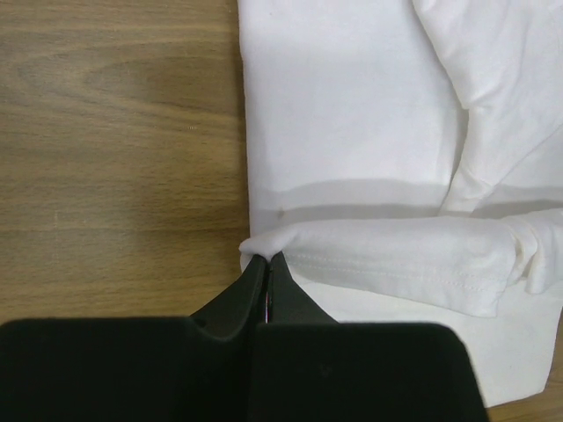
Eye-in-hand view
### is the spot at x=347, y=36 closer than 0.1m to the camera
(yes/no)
no

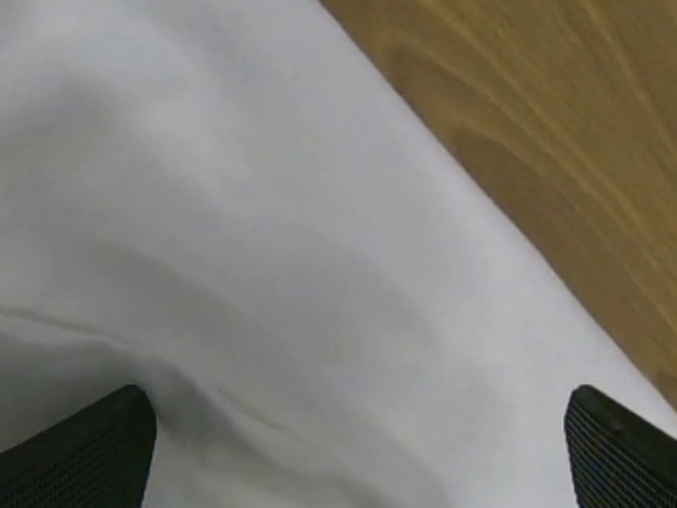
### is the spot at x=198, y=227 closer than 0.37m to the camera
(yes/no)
yes

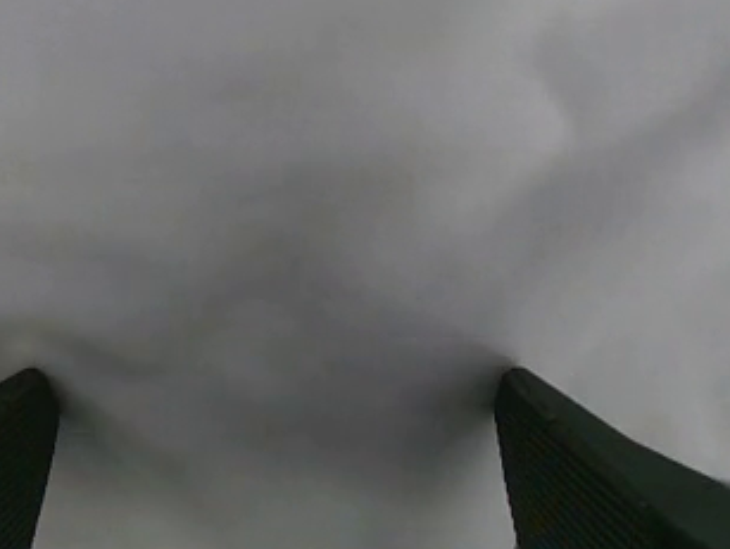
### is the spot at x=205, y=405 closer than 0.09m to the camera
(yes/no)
no

